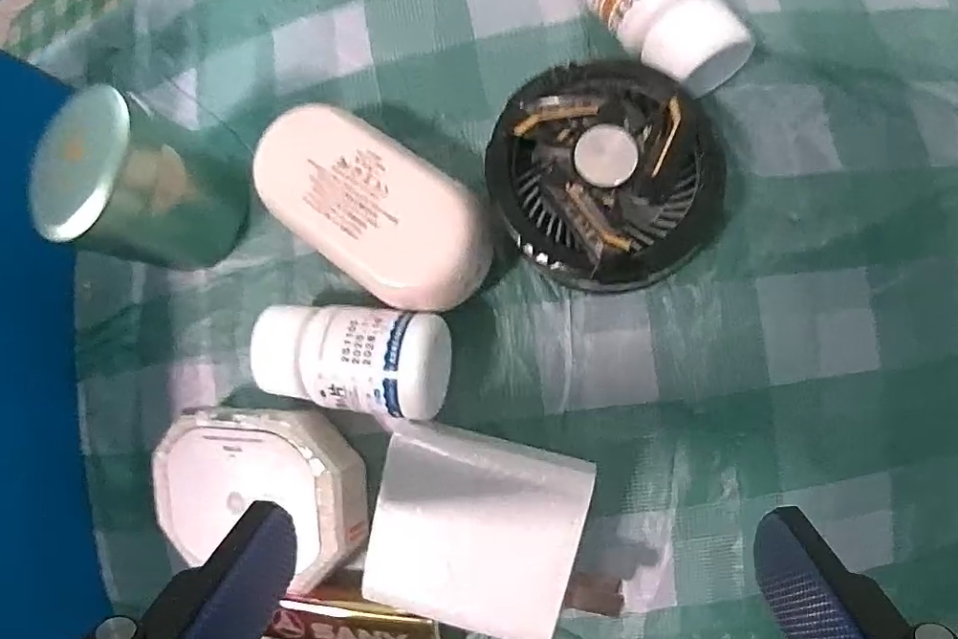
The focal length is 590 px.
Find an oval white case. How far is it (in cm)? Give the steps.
Position in the image: (366, 209)
Opposite edges: (335, 265), (410, 150)
Size in the image = sqrt((410 - 335)**2 + (265 - 150)**2) = 137 px
True size ~ 3.5 cm
Depth = focal length * true size / size in the image = 590 * 3.5 / 137 = 15.1 cm
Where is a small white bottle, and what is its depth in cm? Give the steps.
Position in the image: (357, 363)
Opposite edges: (344, 409), (355, 306)
Size in the image = sqrt((355 - 344)**2 + (409 - 306)**2) = 104 px
True size ~ 2.6 cm
Depth = focal length * true size / size in the image = 590 * 2.6 / 104 = 14.8 cm
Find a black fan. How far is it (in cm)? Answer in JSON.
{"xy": [605, 171], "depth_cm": 13.1}
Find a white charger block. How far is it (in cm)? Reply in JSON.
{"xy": [481, 535], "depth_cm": 13.5}
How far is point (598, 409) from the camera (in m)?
0.158
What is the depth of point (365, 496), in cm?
16.2
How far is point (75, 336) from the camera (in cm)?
18.1
